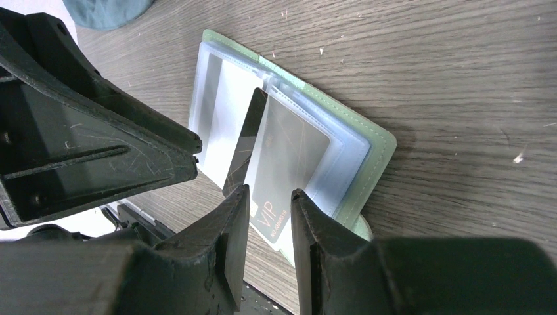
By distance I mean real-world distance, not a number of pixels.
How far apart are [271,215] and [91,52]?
16.72 inches

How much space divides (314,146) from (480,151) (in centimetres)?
7.0

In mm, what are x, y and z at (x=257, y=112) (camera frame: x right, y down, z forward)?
(-10, -28, 166)

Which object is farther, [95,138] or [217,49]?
[217,49]

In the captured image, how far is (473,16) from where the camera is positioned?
0.323ft

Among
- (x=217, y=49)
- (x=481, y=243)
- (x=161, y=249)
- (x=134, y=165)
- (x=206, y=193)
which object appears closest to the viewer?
(x=481, y=243)

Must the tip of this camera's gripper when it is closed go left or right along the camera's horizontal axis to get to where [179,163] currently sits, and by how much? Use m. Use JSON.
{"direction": "left", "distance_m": 0.047}

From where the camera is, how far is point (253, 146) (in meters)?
0.174

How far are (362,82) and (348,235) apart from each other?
0.078m

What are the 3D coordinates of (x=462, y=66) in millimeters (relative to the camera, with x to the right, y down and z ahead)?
(69, -35, 103)

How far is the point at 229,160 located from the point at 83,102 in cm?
9.0

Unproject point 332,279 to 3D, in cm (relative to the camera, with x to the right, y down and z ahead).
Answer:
(1.0, 2.1, 5.0)

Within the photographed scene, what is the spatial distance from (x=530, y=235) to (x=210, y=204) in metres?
0.215

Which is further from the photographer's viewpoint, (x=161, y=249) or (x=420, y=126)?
(x=420, y=126)

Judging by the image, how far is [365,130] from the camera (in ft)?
0.421

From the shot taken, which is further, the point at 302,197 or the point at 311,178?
the point at 311,178

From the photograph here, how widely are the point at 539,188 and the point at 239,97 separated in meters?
0.147

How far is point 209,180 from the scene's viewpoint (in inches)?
9.80

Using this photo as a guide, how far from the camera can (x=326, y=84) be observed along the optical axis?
0.146 m

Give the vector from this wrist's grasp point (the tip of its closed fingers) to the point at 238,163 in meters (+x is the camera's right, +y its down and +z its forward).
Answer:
(-0.021, -0.016, 0.038)

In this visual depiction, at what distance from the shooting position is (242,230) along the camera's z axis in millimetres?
119

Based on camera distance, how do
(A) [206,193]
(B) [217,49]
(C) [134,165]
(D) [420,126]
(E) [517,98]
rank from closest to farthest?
(E) [517,98] → (D) [420,126] → (C) [134,165] → (B) [217,49] → (A) [206,193]

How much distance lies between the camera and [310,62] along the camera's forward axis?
0.495 ft

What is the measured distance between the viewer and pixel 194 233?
0.087 metres

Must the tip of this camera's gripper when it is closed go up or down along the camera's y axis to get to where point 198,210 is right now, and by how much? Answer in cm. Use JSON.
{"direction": "down", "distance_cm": 2.9}

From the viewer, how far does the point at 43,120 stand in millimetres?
127

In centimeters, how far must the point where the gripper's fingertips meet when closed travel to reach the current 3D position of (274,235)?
3.9
